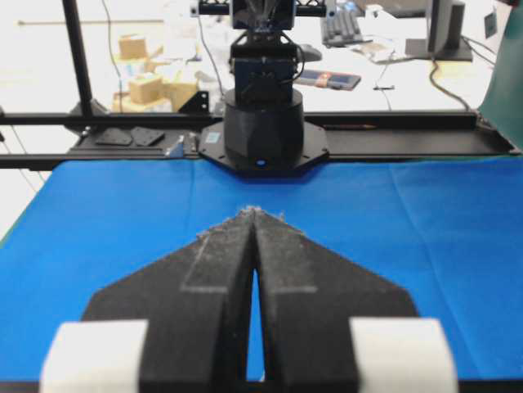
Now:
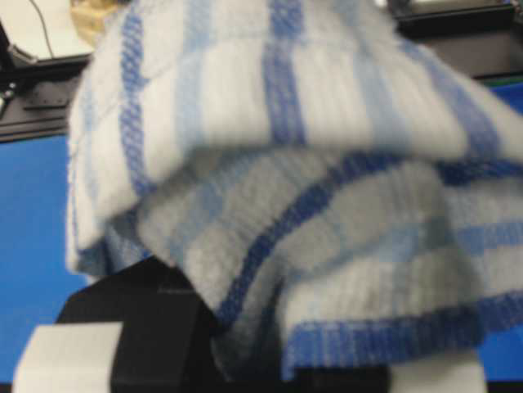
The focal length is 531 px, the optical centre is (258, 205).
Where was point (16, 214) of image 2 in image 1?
[89, 205]
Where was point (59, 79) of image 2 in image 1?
[124, 127]
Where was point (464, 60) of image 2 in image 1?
[436, 145]
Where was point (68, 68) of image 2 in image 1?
[132, 121]
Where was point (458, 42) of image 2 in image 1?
[433, 134]
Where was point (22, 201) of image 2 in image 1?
[94, 198]
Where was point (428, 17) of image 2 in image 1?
[412, 114]
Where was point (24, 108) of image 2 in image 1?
[96, 143]
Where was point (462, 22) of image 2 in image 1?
[438, 121]
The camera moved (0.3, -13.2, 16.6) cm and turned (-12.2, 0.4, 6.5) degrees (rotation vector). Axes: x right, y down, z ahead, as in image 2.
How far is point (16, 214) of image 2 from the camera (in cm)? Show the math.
In image 1: (89, 205)
Lens distortion: small
Without the rotation = (89, 205) rotated by (12.2, -0.4, -6.5) degrees = (76, 110)
Disparity in y = 110 - 214 = -104 px
Pixels from centre = 110 - 205 = -95 px
Depth = (focal length * move down - pixels from centre * move ahead) / disparity = (531 * (-13.2) - (-95) * 16.6) / (-104) = (-7009.2 - (-1577)) / (-104) = -5432.2 / (-104) = 52.2 cm
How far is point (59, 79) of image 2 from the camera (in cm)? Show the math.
In image 1: (124, 127)
Lens distortion: small
Without the rotation = (124, 127) rotated by (12.2, -0.4, -6.5) degrees = (98, 23)
Disparity in y = 23 - 79 = -56 px
Pixels from centre = 23 - 205 = -182 px
Depth = (focal length * move down - pixels from centre * move ahead) / disparity = (531 * (-13.2) - (-182) * 16.6) / (-56) = (-7009.2 - (-3021.2)) / (-56) = -3988 / (-56) = 71.2 cm
